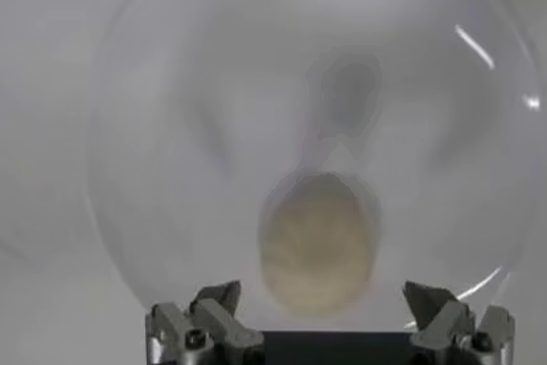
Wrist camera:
I'm wondering whether the bun @ x=316, y=241 is less wide than 70 mm. True or false?
=> False.
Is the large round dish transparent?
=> Yes, it is
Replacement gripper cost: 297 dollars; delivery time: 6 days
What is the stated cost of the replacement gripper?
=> 297 dollars
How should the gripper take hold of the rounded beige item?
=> Gently, without squeezing hard
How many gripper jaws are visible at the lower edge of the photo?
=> There are two gripper jaws.
